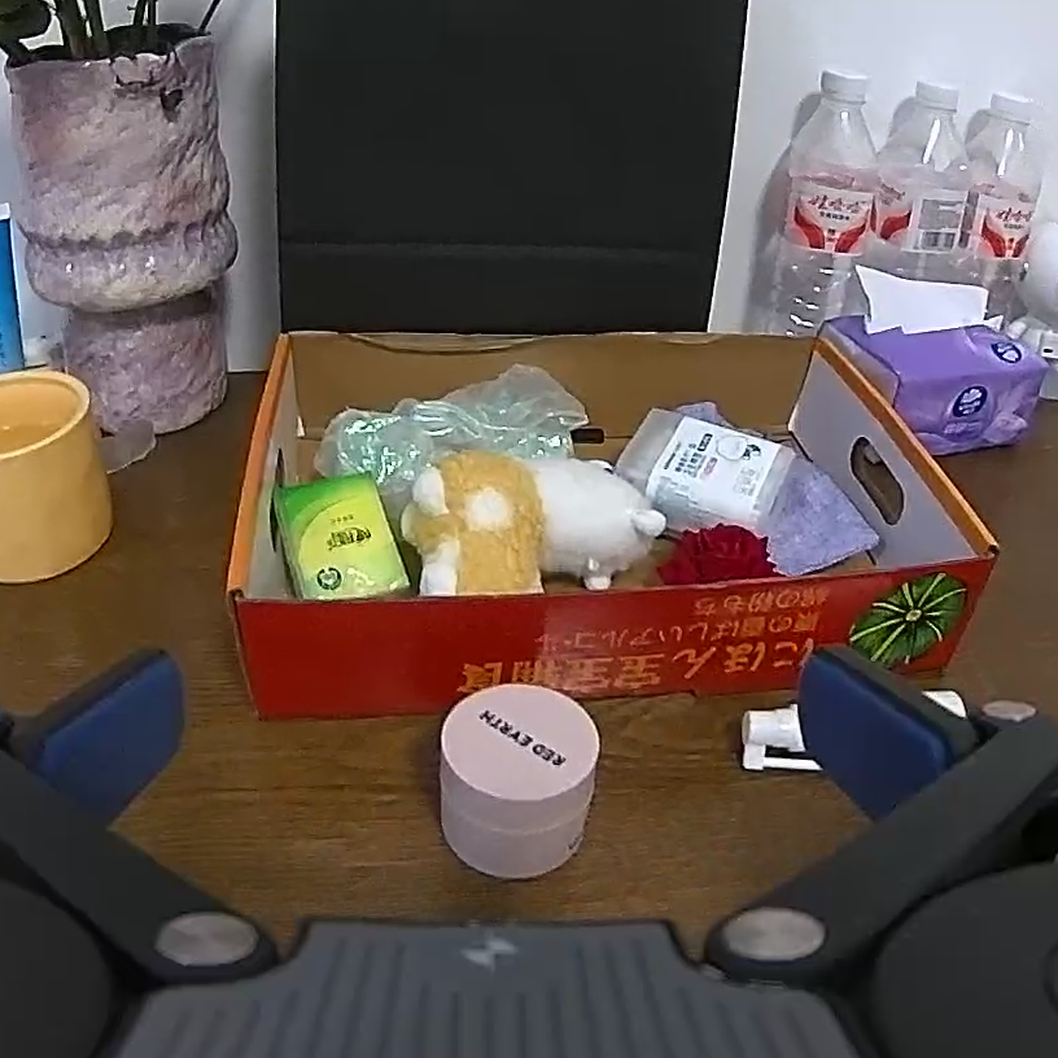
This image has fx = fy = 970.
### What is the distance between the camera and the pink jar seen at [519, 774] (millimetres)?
313 mm, roughly.

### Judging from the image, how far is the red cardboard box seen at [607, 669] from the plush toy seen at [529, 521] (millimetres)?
roughly 76 mm

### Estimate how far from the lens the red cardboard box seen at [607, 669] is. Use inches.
It's about 15.5 in away.

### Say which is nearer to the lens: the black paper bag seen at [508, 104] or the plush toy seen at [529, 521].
The plush toy, by the look of it.

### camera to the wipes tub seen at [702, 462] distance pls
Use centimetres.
49.2 cm or so.

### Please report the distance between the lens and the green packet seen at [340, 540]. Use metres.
About 0.451 m.

